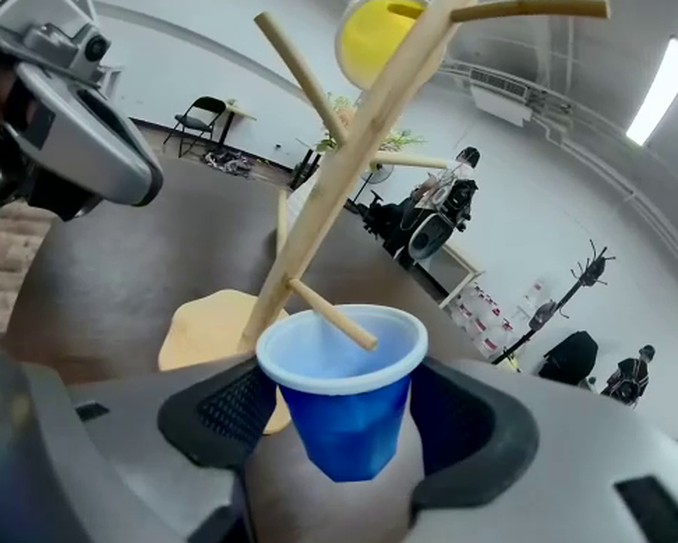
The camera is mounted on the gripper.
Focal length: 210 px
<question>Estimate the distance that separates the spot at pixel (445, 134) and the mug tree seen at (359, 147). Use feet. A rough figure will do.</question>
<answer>13 feet</answer>
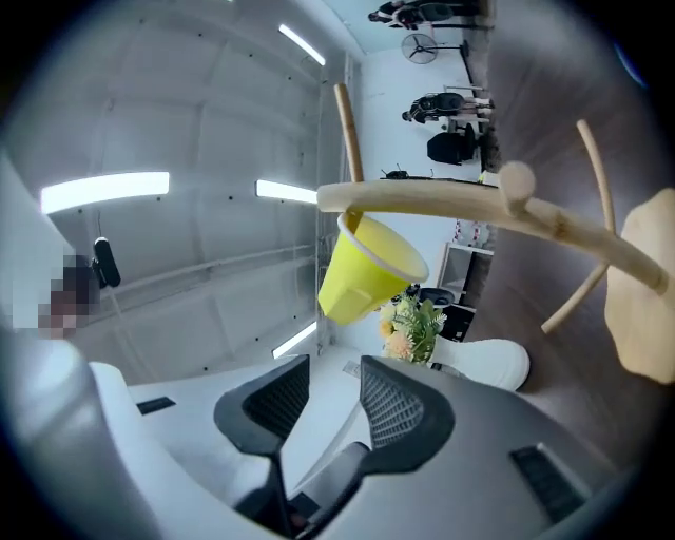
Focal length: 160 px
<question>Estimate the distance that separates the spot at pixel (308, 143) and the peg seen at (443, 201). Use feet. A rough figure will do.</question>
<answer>14 feet</answer>
